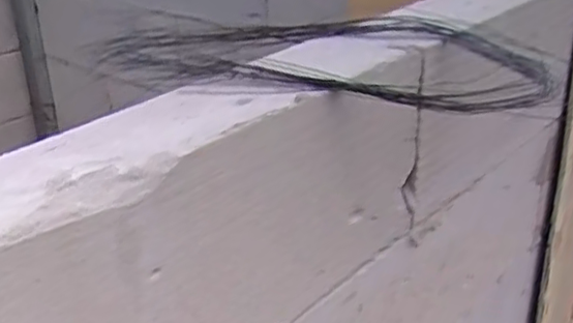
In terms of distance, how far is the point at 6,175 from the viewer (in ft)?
1.351

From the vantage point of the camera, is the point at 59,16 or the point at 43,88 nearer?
the point at 59,16

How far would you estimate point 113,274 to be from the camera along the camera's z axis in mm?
410

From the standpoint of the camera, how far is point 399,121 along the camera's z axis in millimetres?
623

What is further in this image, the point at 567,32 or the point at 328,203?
the point at 567,32

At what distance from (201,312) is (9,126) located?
133.1 centimetres

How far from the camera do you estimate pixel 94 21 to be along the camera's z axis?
1433 mm

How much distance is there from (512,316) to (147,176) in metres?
0.792

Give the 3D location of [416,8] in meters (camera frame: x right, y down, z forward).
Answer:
(0.120, -0.142, 0.642)

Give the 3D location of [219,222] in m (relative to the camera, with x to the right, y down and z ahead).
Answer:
(-0.046, 0.042, 0.476)

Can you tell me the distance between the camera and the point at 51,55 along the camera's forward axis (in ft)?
5.579

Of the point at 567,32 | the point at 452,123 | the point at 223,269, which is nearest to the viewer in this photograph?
the point at 223,269

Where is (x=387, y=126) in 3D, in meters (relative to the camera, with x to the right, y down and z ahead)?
(0.091, -0.031, 0.625)

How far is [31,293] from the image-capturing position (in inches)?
14.54

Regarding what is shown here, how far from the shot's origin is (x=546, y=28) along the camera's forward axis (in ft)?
2.676

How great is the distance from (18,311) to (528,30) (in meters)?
0.632

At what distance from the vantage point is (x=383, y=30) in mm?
648

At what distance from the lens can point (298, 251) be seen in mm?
571

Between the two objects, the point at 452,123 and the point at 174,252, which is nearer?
the point at 174,252

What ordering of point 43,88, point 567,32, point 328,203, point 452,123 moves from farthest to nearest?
point 43,88 → point 567,32 → point 452,123 → point 328,203

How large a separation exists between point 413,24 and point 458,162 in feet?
0.653

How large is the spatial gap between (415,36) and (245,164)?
0.742 ft

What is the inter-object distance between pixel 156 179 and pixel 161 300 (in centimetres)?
8.7
